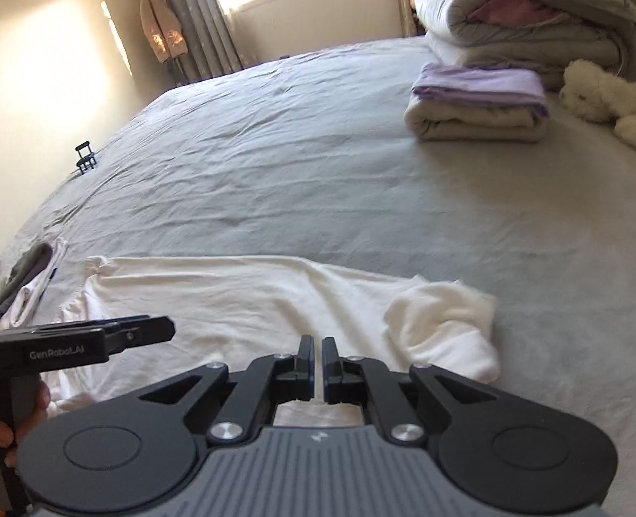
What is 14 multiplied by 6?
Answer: Eighty-four
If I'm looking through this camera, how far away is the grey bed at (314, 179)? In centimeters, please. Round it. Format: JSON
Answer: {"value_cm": 37}
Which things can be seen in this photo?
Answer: There is a bed, a white garment, folded bedding, a plush toy, a curtain and black gripper equipment.
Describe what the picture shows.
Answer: A black gripper is held over a white garment spread on a bed, with folded bedding and a plush toy further back.
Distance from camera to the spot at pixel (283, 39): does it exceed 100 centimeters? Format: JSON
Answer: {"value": true}
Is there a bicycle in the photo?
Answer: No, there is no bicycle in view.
